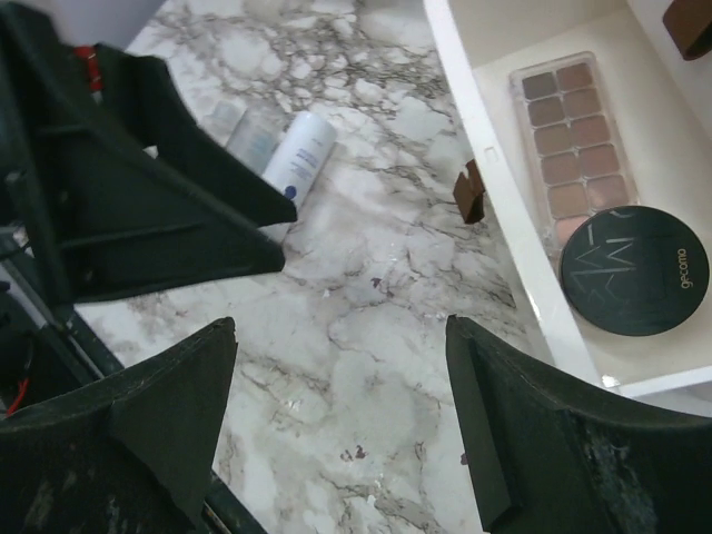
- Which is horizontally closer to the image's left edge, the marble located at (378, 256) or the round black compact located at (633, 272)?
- the marble
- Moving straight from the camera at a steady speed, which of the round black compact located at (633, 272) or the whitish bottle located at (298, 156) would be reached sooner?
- the round black compact
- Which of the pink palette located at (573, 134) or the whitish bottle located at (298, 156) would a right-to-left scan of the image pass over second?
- the whitish bottle
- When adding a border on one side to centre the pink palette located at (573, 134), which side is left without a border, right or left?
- left
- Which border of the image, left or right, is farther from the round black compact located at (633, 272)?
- left
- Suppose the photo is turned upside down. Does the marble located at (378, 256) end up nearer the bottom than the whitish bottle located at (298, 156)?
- no
